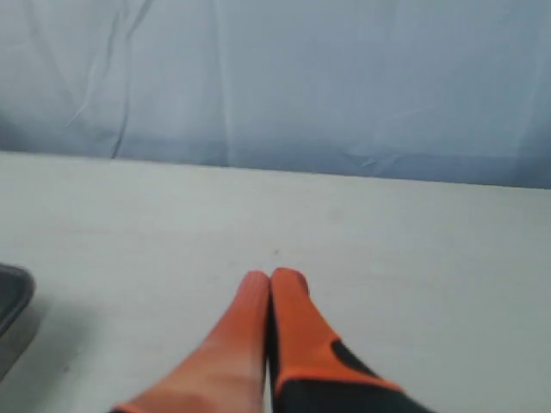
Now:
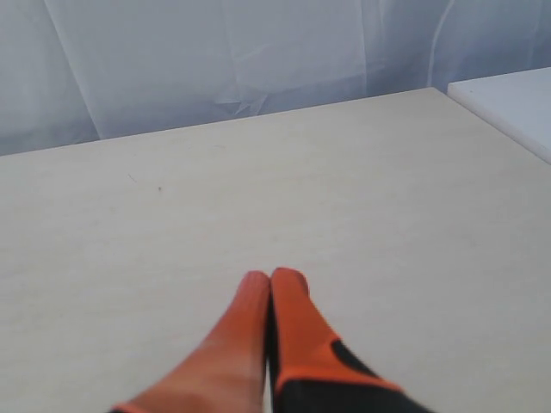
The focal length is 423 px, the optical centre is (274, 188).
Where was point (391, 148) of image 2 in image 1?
[524, 271]
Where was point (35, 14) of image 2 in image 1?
[205, 47]
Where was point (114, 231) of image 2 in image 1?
[234, 287]
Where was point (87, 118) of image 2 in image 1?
[225, 141]
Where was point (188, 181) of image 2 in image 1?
[307, 248]
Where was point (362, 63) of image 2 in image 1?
[513, 147]
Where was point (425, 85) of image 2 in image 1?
out of view
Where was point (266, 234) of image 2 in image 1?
[374, 345]
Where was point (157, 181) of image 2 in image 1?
[277, 238]
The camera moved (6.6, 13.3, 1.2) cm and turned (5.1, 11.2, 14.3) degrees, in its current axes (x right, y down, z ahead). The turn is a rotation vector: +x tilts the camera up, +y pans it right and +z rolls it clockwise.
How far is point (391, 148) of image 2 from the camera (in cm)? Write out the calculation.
In image 1: (524, 271)
Lens distortion: small
With the camera's turn undone = (524, 271) rotated by (-5.1, -11.2, -14.3) degrees = (442, 251)
Parallax in y = 251 - 148 = 103 px
Pixels from centre = 251 - 188 = 63 px
Depth = (focal length · move down - pixels from centre · move ahead) / parallax = (423 · 13.3 - 63 · 1.2) / 103 = (5625.9 - 75.6) / 103 = 5550.3 / 103 = 53.9 cm
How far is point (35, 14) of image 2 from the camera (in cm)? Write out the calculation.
In image 1: (205, 47)
Lens distortion: small
With the camera's turn undone = (205, 47) rotated by (-5.1, -11.2, -14.3) degrees = (90, 113)
Parallax in y = 113 - 14 = 99 px
Pixels from centre = 113 - 188 = -75 px
Depth = (focal length · move down - pixels from centre · move ahead) / parallax = (423 · 13.3 - (-75) · 1.2) / 99 = (5625.9 - (-90)) / 99 = 5715.9 / 99 = 57.7 cm
